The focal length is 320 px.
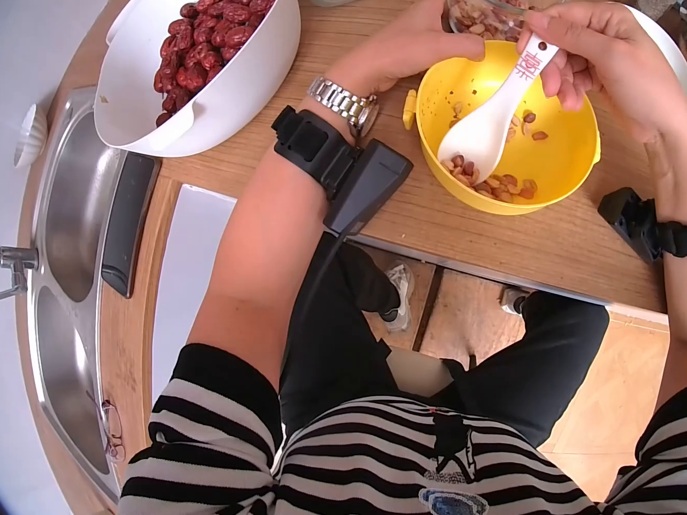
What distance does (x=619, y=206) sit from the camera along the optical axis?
16.2cm

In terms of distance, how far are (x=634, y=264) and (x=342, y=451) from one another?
0.279 meters

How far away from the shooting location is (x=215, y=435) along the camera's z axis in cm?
14.6

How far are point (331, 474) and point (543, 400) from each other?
0.381 meters

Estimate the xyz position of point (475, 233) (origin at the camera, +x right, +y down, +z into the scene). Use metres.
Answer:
(0.099, -0.017, 0.226)

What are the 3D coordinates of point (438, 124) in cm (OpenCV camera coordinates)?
(7.3, -10.5, 22.8)

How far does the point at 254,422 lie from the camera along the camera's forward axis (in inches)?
6.45

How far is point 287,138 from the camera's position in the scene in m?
0.199

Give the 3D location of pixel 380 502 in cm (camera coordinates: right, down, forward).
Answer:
(1.4, 15.5, 15.5)

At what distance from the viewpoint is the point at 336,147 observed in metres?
0.210

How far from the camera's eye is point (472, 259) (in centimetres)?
22.6

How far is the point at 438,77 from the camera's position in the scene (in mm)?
204

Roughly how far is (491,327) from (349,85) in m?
0.912

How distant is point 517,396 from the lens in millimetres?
387

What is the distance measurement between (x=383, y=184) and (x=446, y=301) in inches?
31.91

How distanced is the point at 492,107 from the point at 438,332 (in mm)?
875

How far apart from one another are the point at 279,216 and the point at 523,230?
0.589 feet

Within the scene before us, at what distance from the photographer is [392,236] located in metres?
0.239
